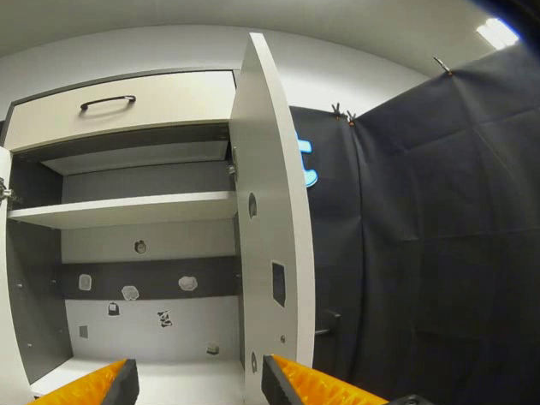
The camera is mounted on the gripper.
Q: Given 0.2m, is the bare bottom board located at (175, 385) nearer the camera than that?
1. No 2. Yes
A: 1.
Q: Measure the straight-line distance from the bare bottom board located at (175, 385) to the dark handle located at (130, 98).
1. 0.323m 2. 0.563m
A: 2.
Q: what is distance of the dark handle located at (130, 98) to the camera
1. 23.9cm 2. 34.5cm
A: 2.
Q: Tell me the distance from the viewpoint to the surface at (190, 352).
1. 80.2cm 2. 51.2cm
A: 2.
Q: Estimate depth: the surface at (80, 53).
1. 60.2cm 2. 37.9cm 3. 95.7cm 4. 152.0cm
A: 3.
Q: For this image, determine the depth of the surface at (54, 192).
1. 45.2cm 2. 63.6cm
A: 1.
